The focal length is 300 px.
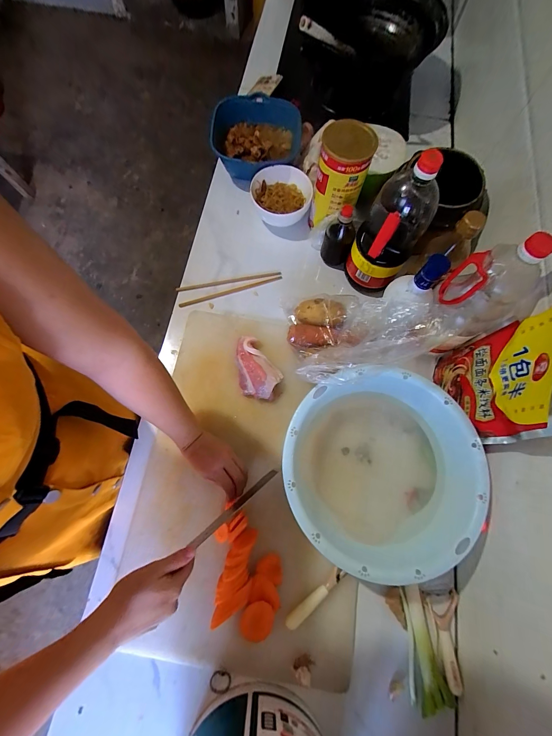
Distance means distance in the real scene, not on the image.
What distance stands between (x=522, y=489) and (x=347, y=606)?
33.7 cm

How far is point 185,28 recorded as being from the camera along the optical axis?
1663 millimetres

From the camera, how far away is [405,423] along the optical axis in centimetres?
58.3

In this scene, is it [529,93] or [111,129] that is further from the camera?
[111,129]

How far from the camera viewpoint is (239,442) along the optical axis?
1.873 ft

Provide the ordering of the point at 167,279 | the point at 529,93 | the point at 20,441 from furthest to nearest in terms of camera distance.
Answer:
1. the point at 167,279
2. the point at 529,93
3. the point at 20,441

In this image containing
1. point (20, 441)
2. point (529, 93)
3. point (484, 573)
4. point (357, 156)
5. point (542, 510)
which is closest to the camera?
point (20, 441)

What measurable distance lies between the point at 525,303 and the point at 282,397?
1.435ft

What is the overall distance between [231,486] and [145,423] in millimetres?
208

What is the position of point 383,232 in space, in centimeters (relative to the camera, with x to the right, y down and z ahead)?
(19.2, -24.3, 53.1)

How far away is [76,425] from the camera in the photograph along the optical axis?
1.259 ft

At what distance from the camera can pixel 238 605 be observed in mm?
458

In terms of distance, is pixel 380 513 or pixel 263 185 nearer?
pixel 380 513

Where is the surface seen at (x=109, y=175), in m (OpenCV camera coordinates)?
(-0.852, -0.984, 1.517)

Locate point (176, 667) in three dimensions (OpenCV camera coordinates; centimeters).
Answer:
(-15.7, 47.4, 46.9)

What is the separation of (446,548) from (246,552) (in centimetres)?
30.8

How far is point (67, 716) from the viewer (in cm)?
44.9

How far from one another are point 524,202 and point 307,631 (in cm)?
83.8

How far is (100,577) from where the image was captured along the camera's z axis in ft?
1.638

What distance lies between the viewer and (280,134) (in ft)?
2.489

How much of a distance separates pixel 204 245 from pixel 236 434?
43.6 cm

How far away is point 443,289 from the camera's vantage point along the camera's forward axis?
1.768ft
